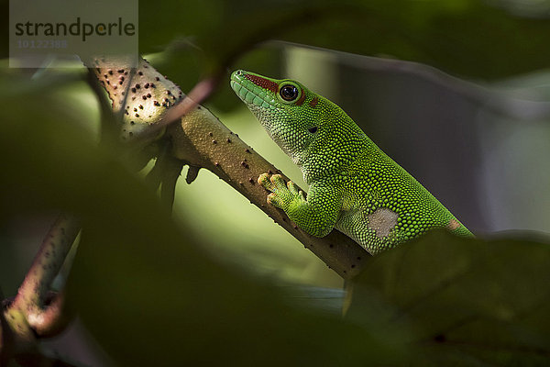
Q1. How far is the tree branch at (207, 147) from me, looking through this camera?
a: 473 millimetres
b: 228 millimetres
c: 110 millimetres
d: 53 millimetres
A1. b

